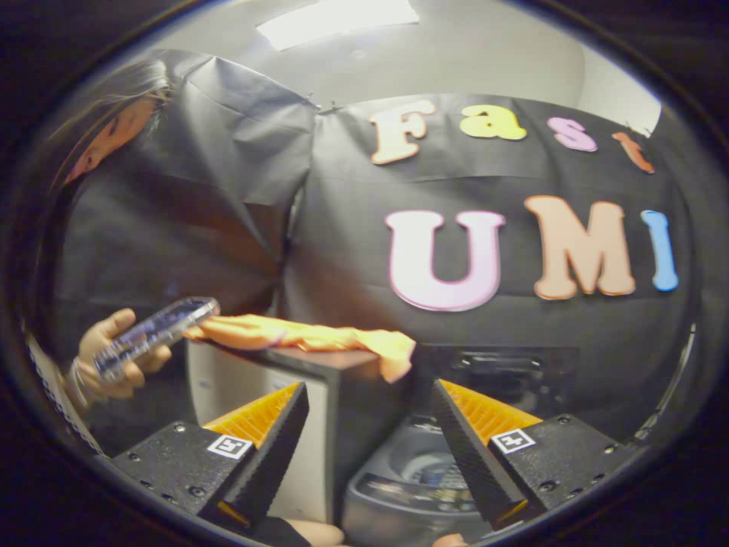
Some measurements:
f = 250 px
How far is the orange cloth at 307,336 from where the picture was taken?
Somewhere near 30cm.
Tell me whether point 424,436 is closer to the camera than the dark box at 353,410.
no
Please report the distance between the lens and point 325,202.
The camera is 74cm from point 325,202.
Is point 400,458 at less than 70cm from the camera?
yes
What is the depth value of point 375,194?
I'd say 71cm.
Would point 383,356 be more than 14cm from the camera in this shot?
yes
